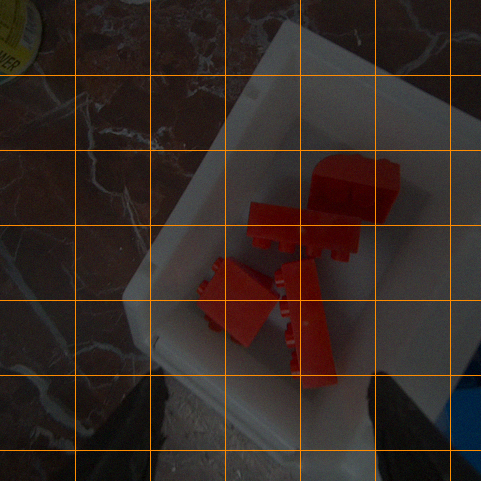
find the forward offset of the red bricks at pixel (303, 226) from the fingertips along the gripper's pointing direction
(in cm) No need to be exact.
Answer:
around 9 centimeters
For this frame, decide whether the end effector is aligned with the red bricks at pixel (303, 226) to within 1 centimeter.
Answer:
no
